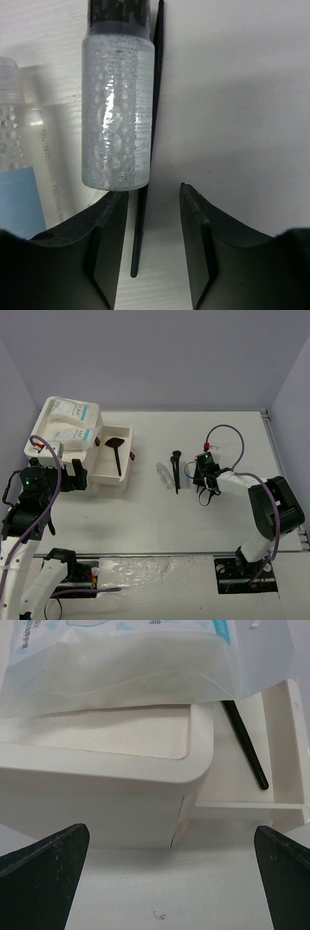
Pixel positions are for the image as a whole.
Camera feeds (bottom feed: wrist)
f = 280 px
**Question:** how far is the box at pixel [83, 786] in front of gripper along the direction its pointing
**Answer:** 0.027 metres

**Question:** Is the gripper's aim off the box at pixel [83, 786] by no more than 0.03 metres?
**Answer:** no

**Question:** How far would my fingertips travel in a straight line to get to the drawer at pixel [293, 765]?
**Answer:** 0.218 metres

